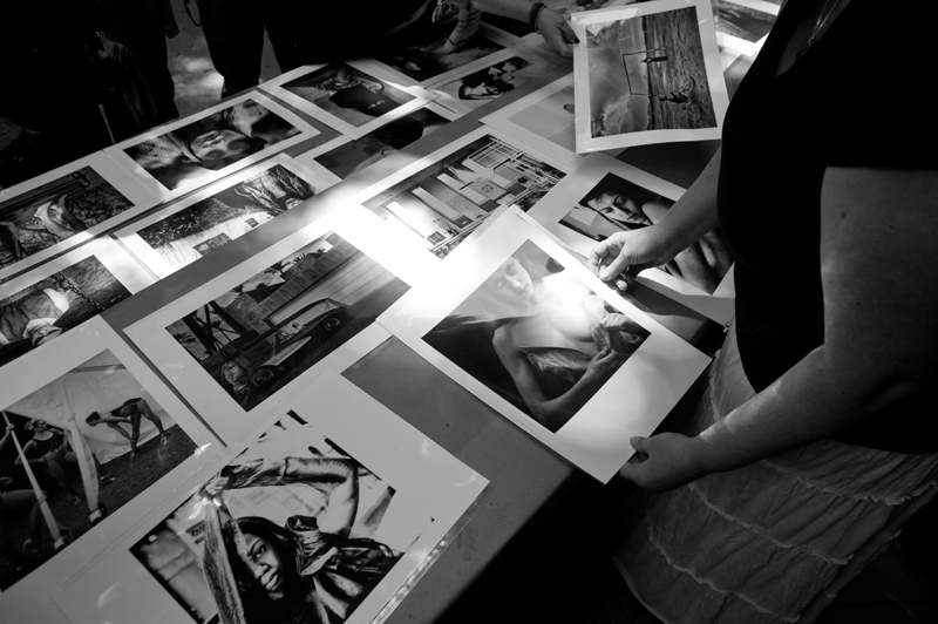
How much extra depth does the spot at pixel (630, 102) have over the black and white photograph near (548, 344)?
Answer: 25.8 cm
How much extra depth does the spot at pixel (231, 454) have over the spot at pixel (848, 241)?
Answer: 18.6 cm
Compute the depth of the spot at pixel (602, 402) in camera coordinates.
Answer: 67.8 cm
